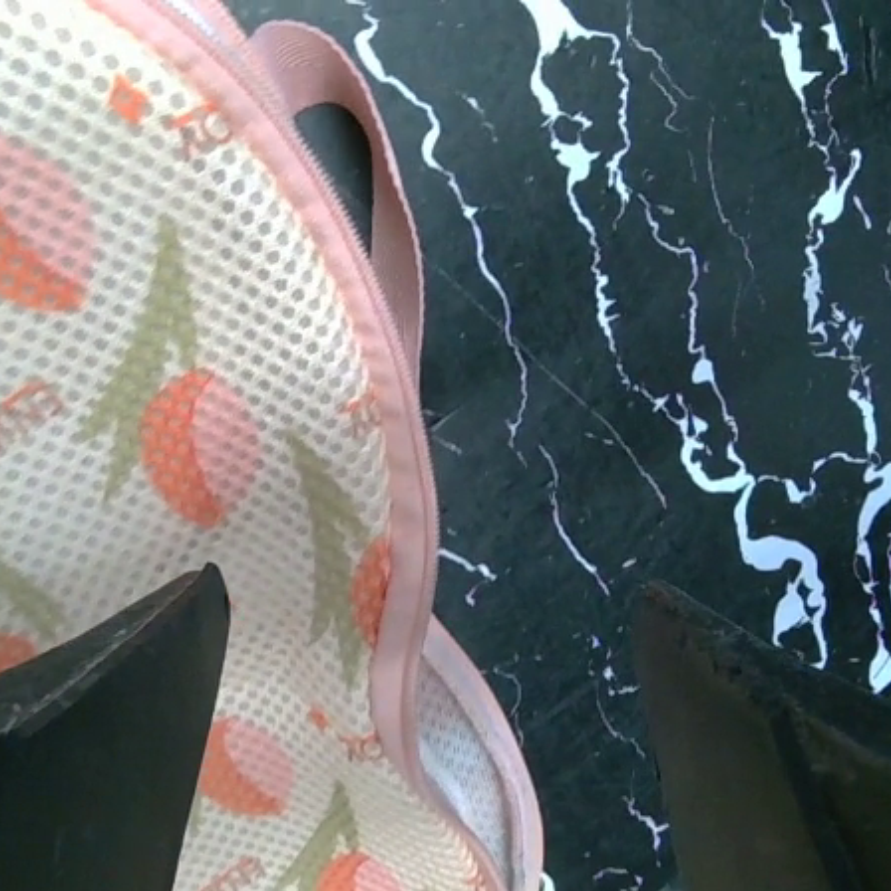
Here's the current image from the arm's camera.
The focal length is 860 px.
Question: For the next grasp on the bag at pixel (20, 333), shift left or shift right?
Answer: Left, no doubt.

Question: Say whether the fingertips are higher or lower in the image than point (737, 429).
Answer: In the image, the fingertips appear lower than point (737, 429).

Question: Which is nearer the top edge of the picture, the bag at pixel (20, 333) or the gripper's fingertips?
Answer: The bag at pixel (20, 333) is closer to the top edge than the gripper's fingertips.

